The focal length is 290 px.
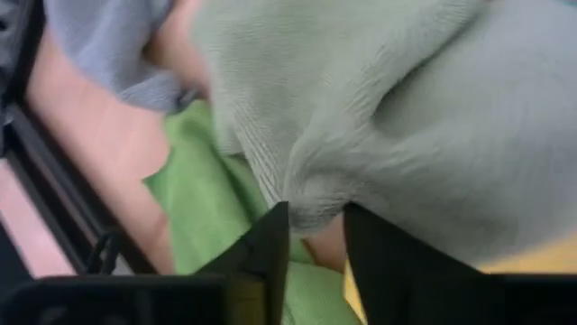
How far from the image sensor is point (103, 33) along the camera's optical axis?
0.749ft

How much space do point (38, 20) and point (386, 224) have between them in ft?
1.35

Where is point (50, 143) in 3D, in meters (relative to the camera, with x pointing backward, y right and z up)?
(-0.304, -0.253, 0.023)

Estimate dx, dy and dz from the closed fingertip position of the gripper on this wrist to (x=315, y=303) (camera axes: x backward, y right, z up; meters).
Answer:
(-0.054, 0.004, -0.059)

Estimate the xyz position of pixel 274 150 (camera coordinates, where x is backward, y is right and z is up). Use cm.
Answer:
(-13.1, -0.7, 0.7)

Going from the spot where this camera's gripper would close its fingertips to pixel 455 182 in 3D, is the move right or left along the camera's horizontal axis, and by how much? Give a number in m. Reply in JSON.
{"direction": "right", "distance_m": 0.043}

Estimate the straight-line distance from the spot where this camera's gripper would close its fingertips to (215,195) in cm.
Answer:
10.2

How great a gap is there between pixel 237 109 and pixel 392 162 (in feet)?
0.26

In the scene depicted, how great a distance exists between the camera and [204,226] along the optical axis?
0.658 feet

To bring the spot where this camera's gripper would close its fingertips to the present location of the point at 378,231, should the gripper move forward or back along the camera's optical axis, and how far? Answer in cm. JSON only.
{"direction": "back", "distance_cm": 3.1}

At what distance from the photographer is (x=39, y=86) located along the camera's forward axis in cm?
32.1

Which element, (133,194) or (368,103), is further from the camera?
(133,194)

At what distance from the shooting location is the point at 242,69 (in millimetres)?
144

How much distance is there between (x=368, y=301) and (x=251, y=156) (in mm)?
80

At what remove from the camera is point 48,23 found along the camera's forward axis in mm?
309

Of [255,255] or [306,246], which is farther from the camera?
[306,246]

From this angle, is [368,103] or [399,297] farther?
[368,103]

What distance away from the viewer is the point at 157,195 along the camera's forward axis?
24.0 centimetres

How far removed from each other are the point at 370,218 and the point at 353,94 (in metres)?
0.04

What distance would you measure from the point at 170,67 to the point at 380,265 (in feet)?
0.77

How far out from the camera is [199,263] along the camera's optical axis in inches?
8.18

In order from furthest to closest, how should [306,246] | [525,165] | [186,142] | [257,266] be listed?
[186,142], [306,246], [525,165], [257,266]

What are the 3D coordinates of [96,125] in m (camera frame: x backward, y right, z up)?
(-0.284, -0.191, 0.039)

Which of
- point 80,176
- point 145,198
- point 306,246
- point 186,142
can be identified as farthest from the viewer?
point 80,176

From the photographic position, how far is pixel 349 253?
9.7cm

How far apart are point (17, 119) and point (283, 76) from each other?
34.4 cm

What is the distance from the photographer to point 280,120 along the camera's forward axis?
0.445ft
